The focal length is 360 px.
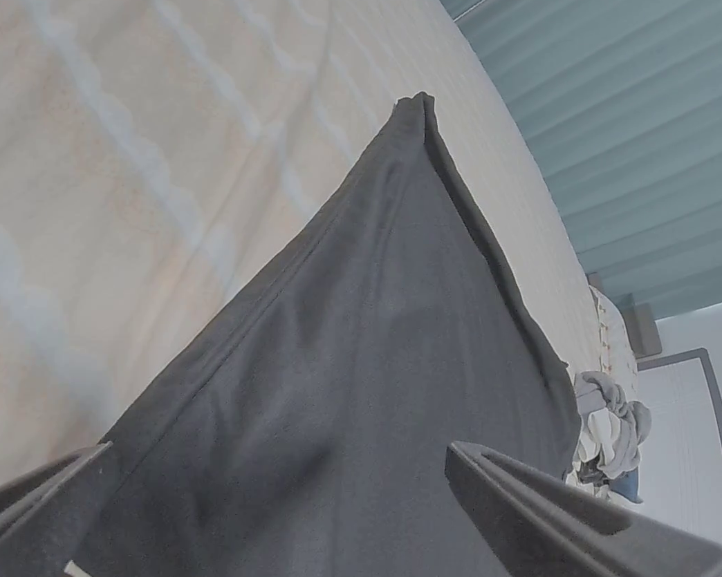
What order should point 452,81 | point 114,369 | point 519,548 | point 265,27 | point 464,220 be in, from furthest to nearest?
1. point 452,81
2. point 464,220
3. point 265,27
4. point 114,369
5. point 519,548

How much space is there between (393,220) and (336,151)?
65mm

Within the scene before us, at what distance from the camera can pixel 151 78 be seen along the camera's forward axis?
0.469ft

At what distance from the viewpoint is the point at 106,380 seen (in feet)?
0.340

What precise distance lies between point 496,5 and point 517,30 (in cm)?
12.9

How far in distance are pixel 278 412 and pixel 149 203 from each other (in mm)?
107

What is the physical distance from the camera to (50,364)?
0.295ft

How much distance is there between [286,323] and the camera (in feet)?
0.542

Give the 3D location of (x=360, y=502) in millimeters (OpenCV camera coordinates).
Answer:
(4, 115, 180)

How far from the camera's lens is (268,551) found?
0.134 metres

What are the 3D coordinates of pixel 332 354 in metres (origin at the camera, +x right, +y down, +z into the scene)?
(-0.014, 0.034, 0.181)

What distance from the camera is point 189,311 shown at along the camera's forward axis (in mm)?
134

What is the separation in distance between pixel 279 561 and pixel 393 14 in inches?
25.90

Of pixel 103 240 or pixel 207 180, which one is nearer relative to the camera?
pixel 103 240

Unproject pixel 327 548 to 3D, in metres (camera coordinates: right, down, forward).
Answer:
(-0.011, 0.129, 0.157)

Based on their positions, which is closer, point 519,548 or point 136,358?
point 519,548

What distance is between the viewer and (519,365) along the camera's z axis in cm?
42.1

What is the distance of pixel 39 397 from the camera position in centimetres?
8.5

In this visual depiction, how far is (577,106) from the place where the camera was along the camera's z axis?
4.320ft

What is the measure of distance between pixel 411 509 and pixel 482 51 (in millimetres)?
1655

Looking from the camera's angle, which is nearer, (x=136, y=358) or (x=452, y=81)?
(x=136, y=358)

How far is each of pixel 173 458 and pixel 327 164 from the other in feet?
0.639

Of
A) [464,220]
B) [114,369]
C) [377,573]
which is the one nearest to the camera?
[114,369]
